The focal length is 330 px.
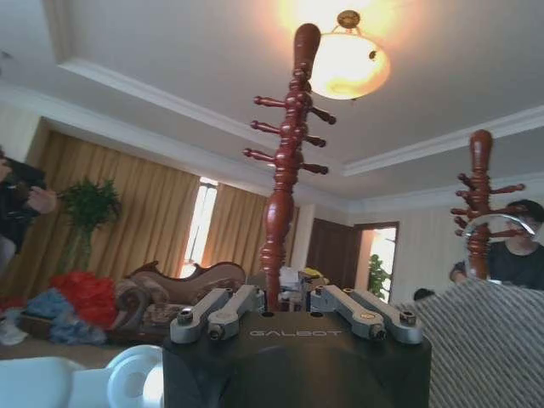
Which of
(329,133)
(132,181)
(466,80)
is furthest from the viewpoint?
(132,181)

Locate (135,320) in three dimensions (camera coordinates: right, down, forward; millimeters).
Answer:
(-1389, 1201, 3470)

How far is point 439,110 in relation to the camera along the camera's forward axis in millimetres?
2824

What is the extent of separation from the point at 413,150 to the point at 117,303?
352.3 cm

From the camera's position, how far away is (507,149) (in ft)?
9.697

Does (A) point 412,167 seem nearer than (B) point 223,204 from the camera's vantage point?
Yes

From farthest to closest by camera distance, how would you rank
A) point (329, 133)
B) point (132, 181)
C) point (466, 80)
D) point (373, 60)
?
point (132, 181), point (329, 133), point (466, 80), point (373, 60)

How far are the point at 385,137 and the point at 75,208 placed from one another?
3668 millimetres

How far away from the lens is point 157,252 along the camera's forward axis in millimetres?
4860

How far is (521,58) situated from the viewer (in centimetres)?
209.5

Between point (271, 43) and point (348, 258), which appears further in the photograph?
point (348, 258)

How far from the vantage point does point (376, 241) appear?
17.233 feet

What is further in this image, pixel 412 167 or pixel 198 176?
pixel 198 176

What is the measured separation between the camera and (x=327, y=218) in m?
5.565

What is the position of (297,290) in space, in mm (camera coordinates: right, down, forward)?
(309, 898, 3565)

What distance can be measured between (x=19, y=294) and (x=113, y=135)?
7.050 ft

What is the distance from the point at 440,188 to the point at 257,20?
127.20 inches

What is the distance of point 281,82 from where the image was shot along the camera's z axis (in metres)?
2.868

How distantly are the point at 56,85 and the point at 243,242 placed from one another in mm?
3275

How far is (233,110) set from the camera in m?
3.559

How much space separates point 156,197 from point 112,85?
1.972 m

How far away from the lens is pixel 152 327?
11.497 feet

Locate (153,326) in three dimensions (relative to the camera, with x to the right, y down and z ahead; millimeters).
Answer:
(-1214, 1276, 3507)
